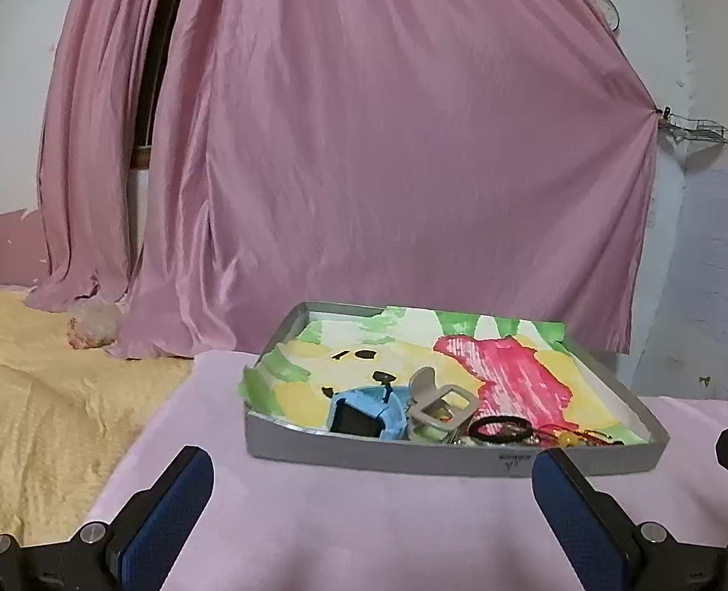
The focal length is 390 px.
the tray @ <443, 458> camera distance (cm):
23
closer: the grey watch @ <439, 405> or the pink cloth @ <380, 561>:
pink cloth
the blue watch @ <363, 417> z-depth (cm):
24
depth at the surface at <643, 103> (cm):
93
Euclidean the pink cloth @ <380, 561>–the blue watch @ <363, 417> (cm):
9
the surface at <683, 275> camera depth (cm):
106
